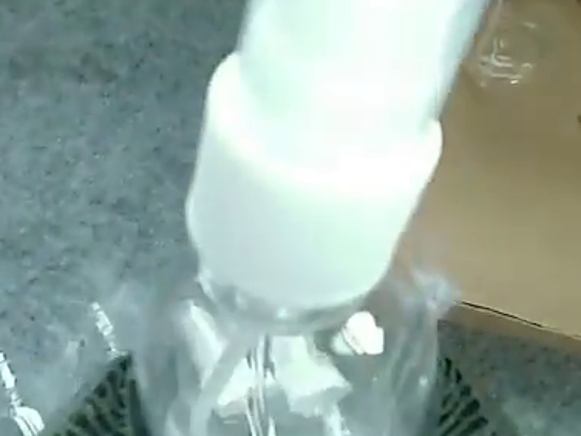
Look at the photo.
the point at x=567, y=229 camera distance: 10.1 inches.
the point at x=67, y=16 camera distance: 13.6 inches.
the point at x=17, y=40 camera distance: 13.6 inches.
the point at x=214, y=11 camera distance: 12.9 inches.
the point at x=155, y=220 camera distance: 11.6 inches.
